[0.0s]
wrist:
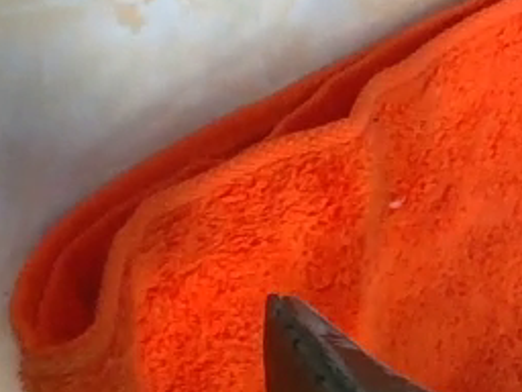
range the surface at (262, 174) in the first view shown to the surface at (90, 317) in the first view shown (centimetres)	4
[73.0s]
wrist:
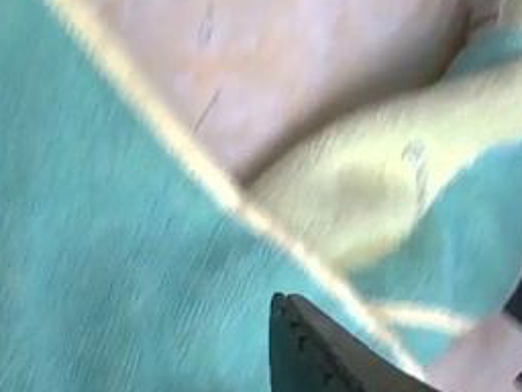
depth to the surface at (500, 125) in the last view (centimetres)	29
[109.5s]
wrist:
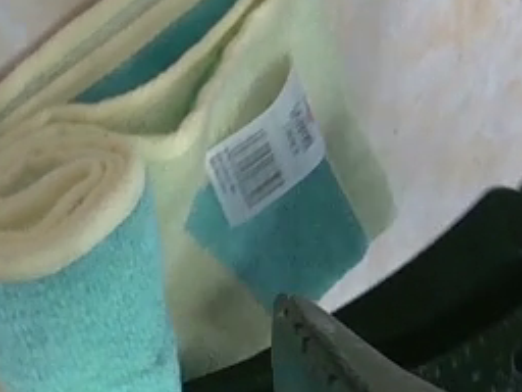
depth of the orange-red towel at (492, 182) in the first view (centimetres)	23
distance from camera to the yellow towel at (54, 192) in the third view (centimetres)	17
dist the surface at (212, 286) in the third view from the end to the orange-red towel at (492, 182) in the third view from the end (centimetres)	9
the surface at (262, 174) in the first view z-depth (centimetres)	17
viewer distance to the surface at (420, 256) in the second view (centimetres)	29
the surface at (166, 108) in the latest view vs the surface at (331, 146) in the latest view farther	surface at (331, 146) in the latest view
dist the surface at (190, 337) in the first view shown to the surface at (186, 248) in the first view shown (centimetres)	2
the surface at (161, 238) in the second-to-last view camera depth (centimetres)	23
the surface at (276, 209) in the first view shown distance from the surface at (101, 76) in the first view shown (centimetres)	5
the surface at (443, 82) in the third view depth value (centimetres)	38
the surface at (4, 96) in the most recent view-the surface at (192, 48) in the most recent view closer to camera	surface at (4, 96) in the most recent view
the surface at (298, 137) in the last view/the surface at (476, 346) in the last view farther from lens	surface at (298, 137) in the last view
